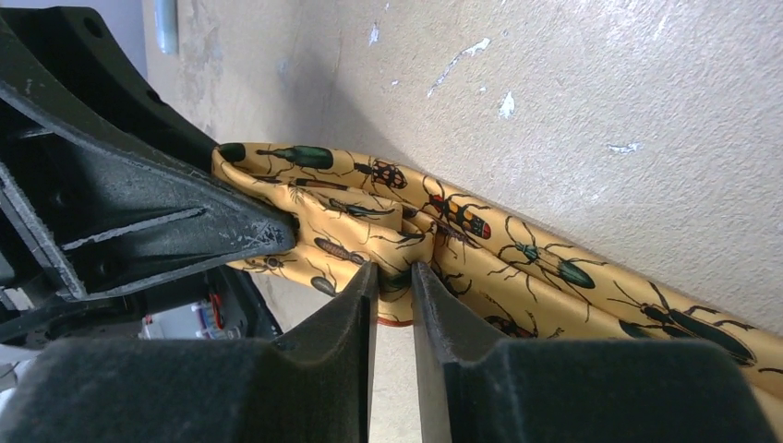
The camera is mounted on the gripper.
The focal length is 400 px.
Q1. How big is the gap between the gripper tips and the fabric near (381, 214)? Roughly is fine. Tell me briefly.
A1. roughly 2 centimeters

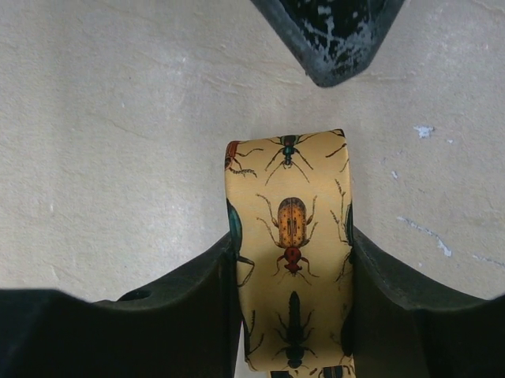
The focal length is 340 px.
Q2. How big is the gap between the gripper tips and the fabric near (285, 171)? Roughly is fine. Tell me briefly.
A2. roughly 4 centimeters

